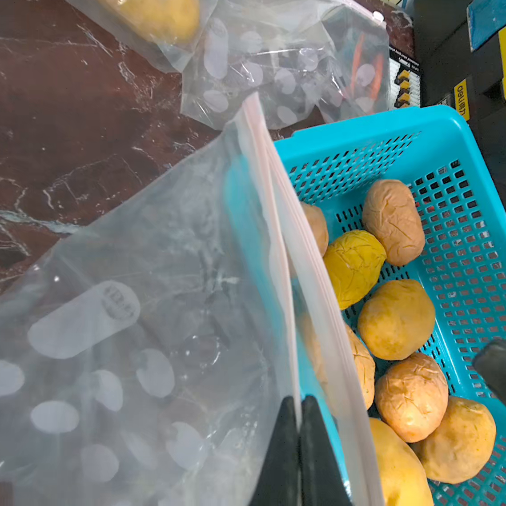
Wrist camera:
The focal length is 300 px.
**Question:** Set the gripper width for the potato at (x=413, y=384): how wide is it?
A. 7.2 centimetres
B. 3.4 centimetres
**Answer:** A

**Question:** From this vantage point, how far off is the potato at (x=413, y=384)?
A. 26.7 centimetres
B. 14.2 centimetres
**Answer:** A

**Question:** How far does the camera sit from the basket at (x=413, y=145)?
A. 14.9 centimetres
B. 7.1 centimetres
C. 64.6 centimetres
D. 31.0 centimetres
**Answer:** D

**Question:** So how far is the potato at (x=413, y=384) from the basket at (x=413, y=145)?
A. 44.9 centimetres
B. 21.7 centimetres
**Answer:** B

